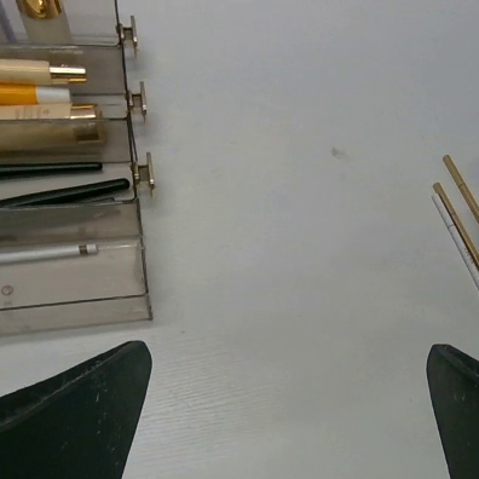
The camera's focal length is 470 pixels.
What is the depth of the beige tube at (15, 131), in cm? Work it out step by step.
Physical span ~ 3.8 cm
Endpoints: (14, 107), (16, 151)
Span in pixels = sqrt((16 - 14)**2 + (151 - 107)**2) = 44 px
Distance = focal length * physical span / span in pixels = 470 * 3.8 / 44 = 40.6 cm
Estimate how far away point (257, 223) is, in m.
0.447
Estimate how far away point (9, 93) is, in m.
0.401
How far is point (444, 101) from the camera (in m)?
0.555
